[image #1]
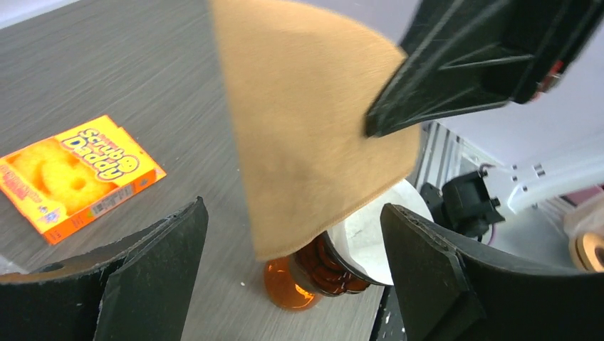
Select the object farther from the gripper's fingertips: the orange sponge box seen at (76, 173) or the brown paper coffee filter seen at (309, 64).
the orange sponge box

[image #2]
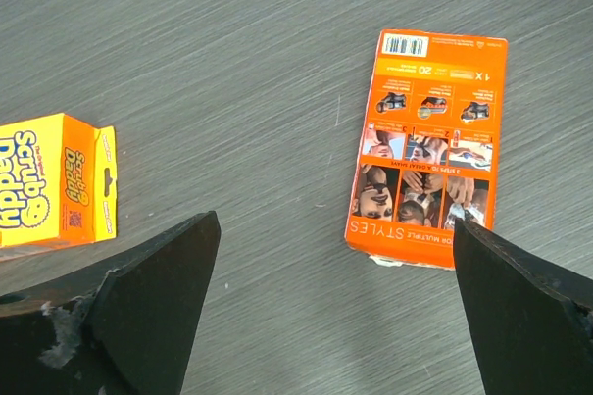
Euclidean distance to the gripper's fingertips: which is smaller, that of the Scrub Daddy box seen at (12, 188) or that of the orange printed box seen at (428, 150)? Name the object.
the orange printed box

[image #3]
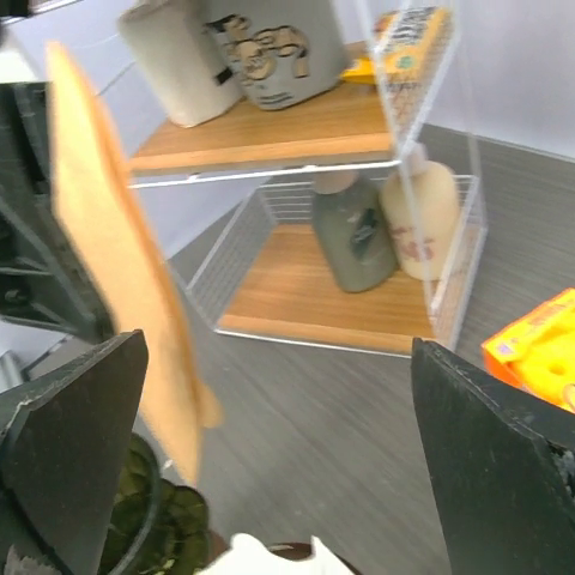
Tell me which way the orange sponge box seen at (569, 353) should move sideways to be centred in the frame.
left

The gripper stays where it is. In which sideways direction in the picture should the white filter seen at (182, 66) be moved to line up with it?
right

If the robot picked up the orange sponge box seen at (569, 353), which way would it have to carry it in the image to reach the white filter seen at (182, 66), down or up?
up

